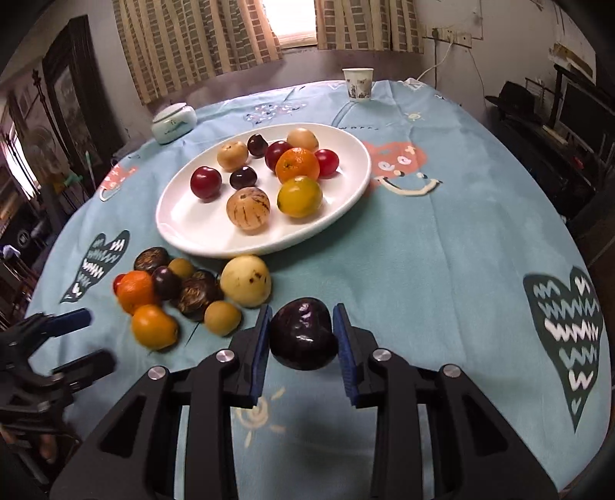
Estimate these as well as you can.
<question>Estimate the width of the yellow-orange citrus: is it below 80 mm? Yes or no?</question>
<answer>yes</answer>
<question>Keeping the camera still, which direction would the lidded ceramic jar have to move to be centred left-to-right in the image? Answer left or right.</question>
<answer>right</answer>
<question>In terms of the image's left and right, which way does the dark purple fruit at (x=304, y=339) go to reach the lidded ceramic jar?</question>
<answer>left</answer>
